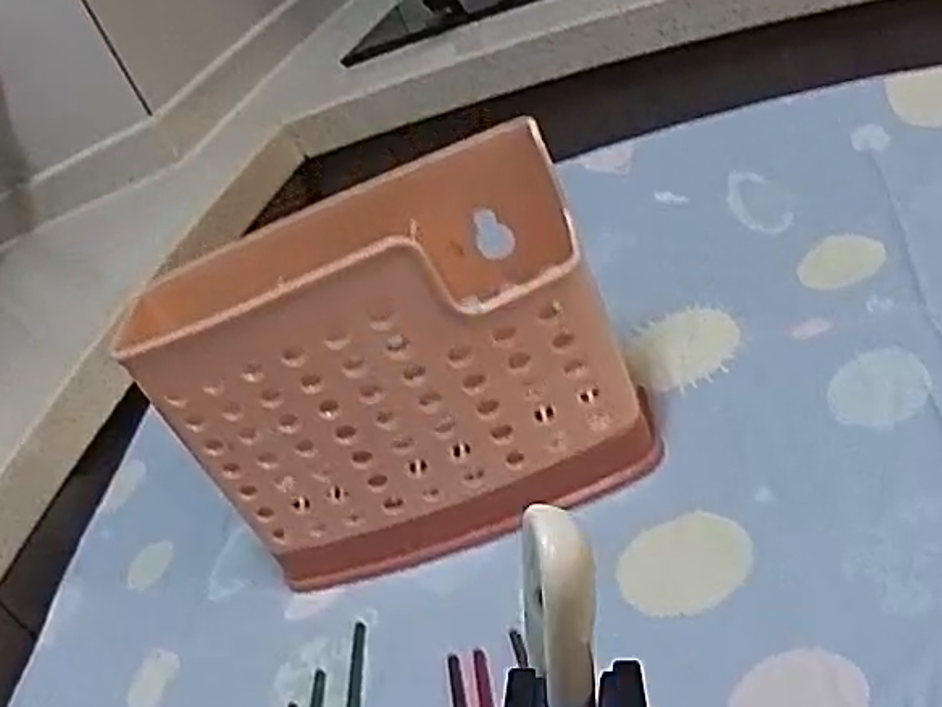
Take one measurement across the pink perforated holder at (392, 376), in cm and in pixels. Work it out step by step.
Actual size ≈ 16.1 cm
Edges: (313, 205), (453, 550)
Size in pixels = √((453 − 313)² + (550 − 205)²) = 372 px
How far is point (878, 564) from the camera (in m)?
0.350
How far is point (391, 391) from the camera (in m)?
0.385
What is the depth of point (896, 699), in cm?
30.6
